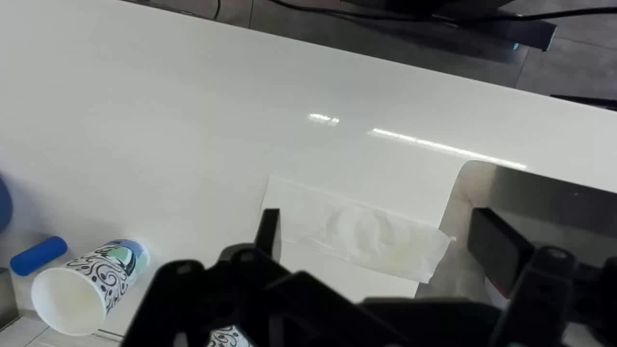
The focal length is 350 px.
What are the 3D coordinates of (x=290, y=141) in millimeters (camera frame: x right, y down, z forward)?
(-24, -42, 437)

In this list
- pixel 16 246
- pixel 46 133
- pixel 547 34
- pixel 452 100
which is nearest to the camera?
pixel 452 100

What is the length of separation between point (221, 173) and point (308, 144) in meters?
0.120

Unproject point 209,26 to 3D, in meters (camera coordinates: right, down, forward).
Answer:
(-0.118, -0.176, 0.416)

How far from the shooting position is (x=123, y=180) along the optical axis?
0.480 meters

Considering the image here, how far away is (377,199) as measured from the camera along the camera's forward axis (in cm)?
44.1

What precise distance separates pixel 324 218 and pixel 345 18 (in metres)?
0.835

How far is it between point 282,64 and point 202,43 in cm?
9.9

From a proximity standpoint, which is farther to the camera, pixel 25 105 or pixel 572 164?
pixel 25 105

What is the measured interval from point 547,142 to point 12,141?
68.1 cm

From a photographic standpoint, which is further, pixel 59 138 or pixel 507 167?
pixel 59 138

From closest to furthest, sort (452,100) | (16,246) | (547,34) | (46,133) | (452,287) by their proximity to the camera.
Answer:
(452,100) < (46,133) < (16,246) < (452,287) < (547,34)

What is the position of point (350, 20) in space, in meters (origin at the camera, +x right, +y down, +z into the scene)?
(0.123, -0.477, 1.087)

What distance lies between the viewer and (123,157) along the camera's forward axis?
0.471 metres

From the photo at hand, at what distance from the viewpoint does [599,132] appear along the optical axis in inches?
15.40

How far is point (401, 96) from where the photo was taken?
40.8cm

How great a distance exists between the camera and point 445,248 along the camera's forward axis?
0.450 m

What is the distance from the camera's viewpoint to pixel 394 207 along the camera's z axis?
44.1 centimetres

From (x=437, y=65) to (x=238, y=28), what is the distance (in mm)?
850

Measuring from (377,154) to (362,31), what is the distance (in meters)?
0.791

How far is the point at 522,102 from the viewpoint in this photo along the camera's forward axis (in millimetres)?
393

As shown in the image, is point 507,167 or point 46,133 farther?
point 46,133

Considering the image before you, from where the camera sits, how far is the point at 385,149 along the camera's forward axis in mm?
424
